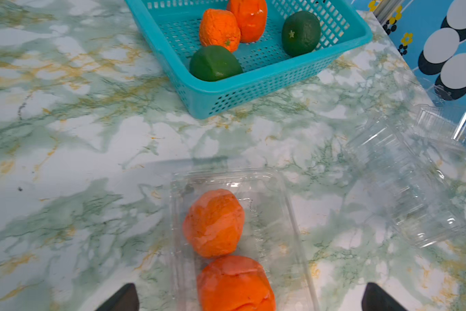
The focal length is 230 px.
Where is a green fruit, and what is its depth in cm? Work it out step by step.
Pixel: (301, 28)
Opposite edges: (281, 37), (320, 28)
Size in the image = sqrt((320 - 281)^2 + (37 - 28)^2) = 40 px
True size ≈ 6.9 cm
Depth = focal length * true size / size in the image = 230 * 6.9 / 40 = 39.7 cm
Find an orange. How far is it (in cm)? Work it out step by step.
Pixel: (236, 293)
Opposite edges: (201, 305), (270, 286)
Size in the image = sqrt((270 - 201)^2 + (305 - 286)^2) = 72 px
True size ≈ 6.5 cm
Depth = focal length * true size / size in the image = 230 * 6.5 / 72 = 20.8 cm
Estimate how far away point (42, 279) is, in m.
0.210
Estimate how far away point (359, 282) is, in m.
0.312
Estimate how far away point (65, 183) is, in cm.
24.6
